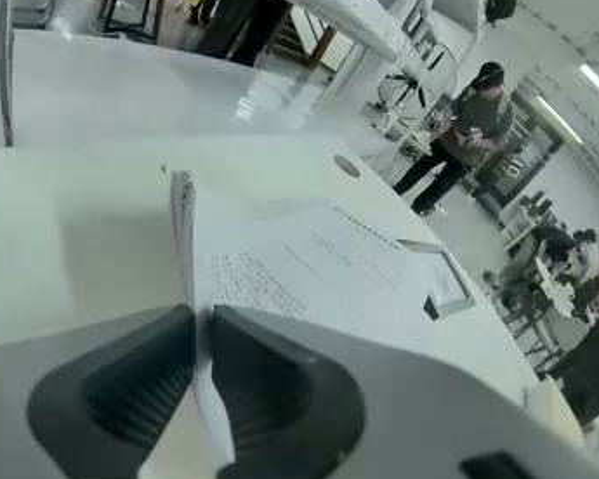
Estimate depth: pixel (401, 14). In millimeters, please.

632 mm.

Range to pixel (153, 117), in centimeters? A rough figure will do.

40 cm.

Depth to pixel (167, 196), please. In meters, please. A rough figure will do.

0.20 m.

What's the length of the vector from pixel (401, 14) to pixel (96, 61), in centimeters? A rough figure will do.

88 cm.

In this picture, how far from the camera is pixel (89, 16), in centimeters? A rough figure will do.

122 cm.

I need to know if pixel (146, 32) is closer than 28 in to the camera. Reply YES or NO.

NO.

